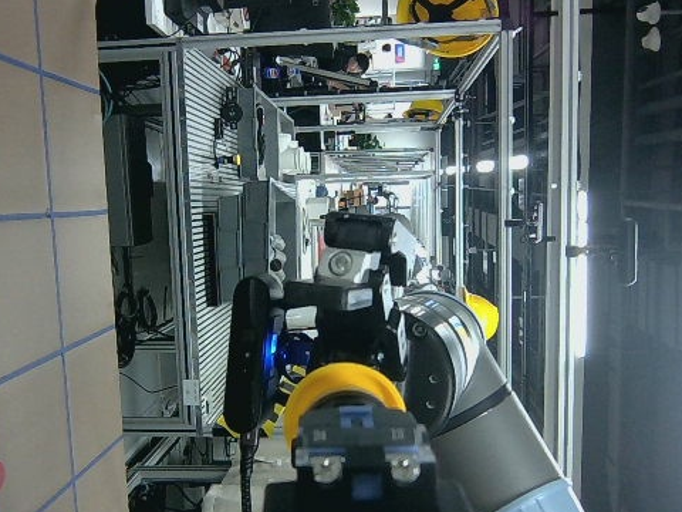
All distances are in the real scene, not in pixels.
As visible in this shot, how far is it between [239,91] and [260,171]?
0.323m

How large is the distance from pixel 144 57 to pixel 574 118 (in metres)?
1.185

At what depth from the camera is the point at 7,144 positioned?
0.990 metres

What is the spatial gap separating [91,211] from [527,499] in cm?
108.1

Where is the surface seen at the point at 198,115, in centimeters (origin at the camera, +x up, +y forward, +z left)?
(43.6, 205.8, 44.6)

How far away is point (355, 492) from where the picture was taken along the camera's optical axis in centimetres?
13.4

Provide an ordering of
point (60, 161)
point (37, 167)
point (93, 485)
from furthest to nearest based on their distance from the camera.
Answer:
1. point (93, 485)
2. point (60, 161)
3. point (37, 167)

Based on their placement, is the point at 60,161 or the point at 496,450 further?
the point at 60,161

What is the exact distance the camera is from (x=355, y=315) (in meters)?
0.263

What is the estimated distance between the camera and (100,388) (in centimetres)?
128.7

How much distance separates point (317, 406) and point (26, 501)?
1.017 metres

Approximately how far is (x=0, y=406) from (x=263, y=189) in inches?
53.55

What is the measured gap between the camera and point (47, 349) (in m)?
1.087

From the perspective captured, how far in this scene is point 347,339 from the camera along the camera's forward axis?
0.892 ft

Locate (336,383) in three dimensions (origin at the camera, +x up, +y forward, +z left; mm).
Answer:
(-38, 197, 2)

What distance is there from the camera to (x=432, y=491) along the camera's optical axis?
5.34 inches

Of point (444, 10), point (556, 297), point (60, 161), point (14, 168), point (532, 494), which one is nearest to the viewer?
point (532, 494)

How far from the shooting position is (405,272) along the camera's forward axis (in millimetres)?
254

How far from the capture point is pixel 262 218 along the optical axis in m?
2.200

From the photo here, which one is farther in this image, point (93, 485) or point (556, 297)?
point (556, 297)

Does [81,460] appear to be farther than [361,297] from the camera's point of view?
Yes

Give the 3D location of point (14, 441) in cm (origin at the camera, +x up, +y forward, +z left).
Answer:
(-28.5, 97.9, 50.1)

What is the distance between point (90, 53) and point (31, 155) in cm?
33.2
